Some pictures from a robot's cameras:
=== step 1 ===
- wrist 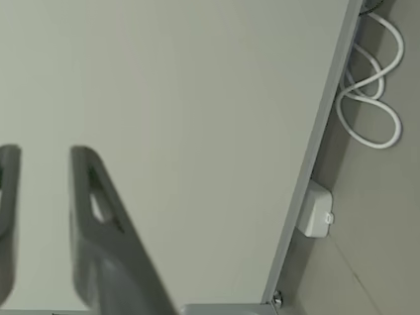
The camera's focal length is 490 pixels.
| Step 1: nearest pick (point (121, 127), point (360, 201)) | point (121, 127) |
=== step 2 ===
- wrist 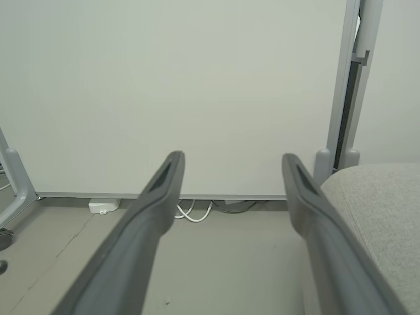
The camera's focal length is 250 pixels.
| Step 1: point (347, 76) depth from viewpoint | 37 inches |
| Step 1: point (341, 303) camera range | 39 inches |
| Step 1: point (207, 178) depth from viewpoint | 35 inches |
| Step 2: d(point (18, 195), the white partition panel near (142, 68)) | 24 inches |
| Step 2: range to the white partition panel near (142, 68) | 25 inches |
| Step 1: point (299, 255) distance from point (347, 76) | 16 inches |
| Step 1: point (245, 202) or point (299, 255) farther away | point (299, 255) |
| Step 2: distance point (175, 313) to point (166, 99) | 20 inches |
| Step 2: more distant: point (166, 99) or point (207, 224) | point (207, 224) |
